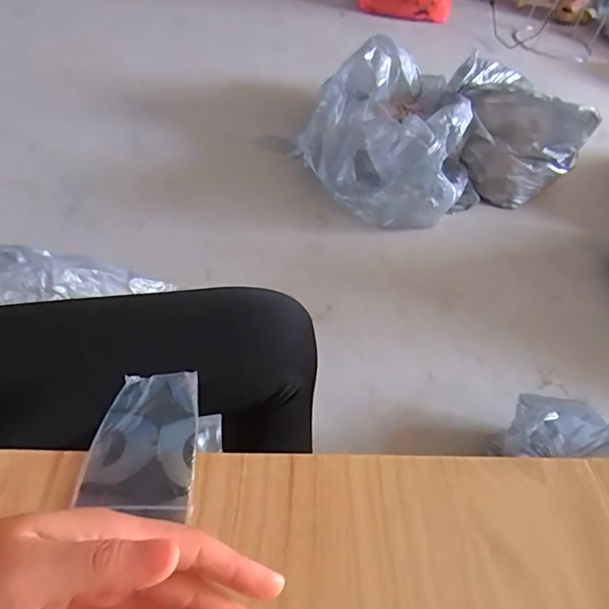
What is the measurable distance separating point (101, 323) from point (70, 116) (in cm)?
132.3

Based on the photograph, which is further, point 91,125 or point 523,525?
point 91,125

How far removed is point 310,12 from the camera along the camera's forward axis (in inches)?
79.57

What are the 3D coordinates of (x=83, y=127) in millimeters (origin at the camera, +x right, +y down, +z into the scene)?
(-662, -530, 1447)

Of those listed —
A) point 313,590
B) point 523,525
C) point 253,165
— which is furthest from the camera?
point 253,165

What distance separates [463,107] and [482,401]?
0.792m

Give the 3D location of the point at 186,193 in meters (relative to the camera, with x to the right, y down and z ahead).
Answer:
(-0.299, -0.282, 1.229)

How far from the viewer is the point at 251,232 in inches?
43.01

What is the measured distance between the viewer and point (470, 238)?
129.1cm

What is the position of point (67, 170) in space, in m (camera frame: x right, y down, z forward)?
(-0.620, -0.349, 1.263)

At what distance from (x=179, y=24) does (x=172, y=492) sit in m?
2.071

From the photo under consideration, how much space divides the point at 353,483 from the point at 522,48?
2.258m

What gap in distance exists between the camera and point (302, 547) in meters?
0.276

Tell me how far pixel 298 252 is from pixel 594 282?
72.1 centimetres

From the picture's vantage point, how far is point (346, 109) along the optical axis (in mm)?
1350

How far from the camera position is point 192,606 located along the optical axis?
0.715 ft

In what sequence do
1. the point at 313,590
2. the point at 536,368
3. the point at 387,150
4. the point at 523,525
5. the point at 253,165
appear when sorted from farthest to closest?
the point at 253,165, the point at 387,150, the point at 536,368, the point at 523,525, the point at 313,590

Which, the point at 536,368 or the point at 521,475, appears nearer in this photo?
the point at 521,475

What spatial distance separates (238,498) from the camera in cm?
28.9

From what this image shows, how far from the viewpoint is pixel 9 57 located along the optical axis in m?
1.402

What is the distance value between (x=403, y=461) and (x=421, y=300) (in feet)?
2.749

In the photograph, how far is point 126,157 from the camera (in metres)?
1.376

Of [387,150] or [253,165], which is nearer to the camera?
[387,150]
